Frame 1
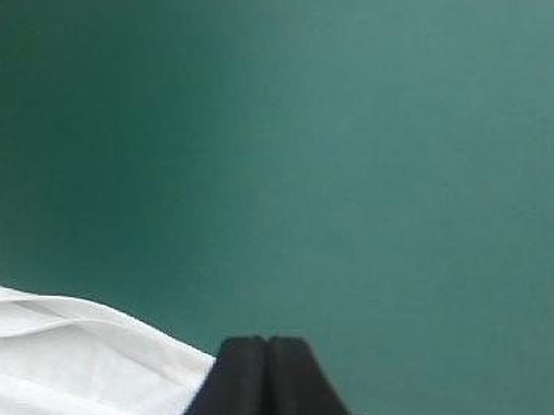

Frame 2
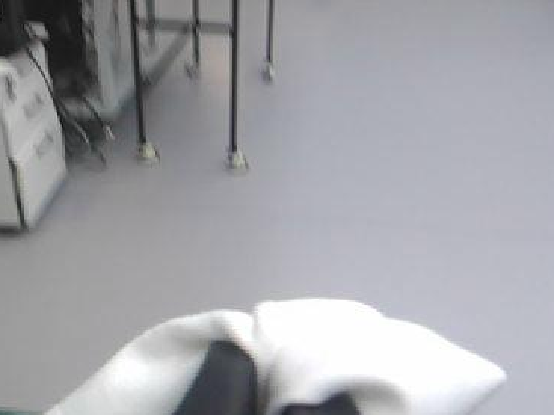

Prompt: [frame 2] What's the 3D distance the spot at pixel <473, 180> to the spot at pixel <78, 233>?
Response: 130.0 cm

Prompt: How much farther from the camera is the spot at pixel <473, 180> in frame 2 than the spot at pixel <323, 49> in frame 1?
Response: 190.6 cm

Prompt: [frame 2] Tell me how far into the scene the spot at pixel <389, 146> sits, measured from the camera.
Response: 272.2 cm

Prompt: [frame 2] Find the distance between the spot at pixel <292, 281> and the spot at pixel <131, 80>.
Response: 137.8 cm

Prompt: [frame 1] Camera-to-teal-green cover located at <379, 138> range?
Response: 56.0 cm

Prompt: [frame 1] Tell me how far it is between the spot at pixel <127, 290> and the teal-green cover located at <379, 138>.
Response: 21.7 cm

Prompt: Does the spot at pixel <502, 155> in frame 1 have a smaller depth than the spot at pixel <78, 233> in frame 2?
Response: Yes

